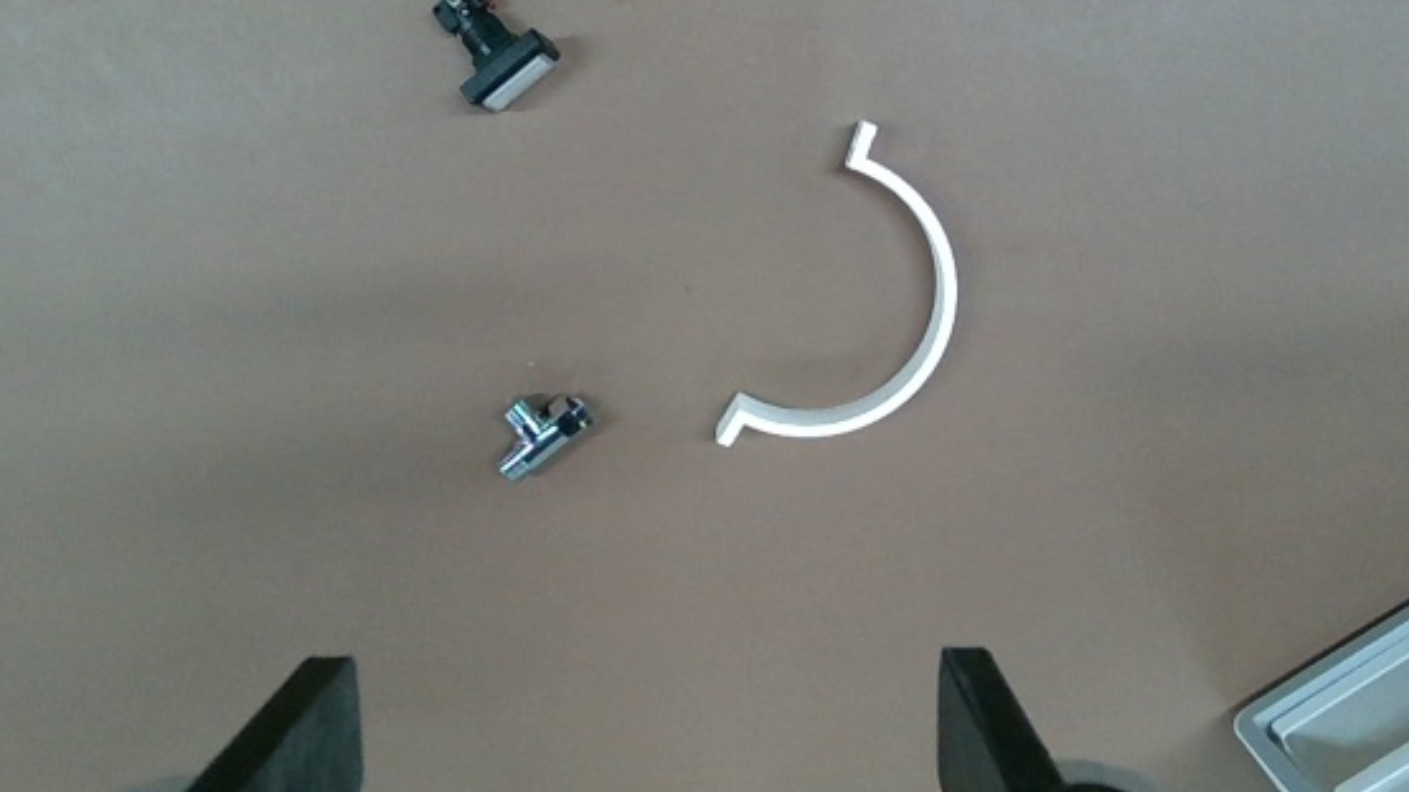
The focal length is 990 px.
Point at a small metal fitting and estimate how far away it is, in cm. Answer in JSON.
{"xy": [547, 430], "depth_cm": 55.0}
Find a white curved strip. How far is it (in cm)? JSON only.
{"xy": [745, 412], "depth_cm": 54.8}
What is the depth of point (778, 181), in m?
0.538
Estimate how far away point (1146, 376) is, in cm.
55.6
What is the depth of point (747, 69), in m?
0.527
